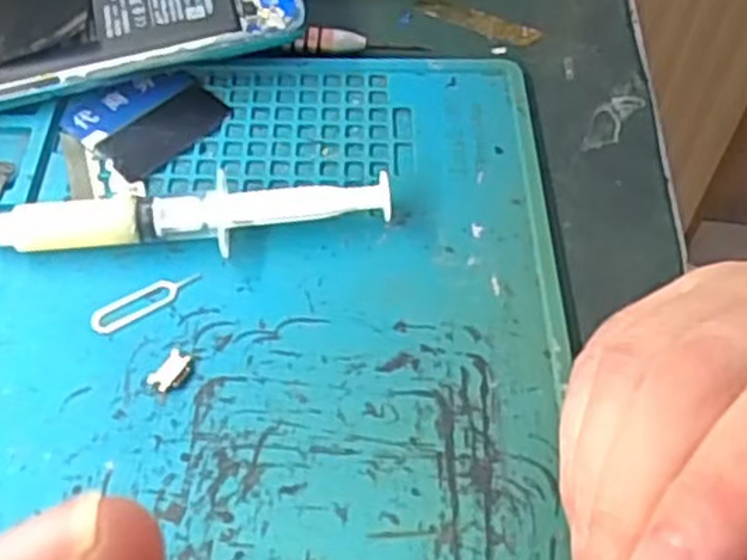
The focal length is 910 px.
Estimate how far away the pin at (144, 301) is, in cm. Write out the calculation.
Endpoints: (91, 329), (199, 275)
Physical size ≈ 3.4 cm
Size in the image = sqrt((199 - 91)^2 + (329 - 275)^2) = 121 px
Distance = focal length * physical size / size in the image = 910 * 3.4 / 121 = 25.6 cm
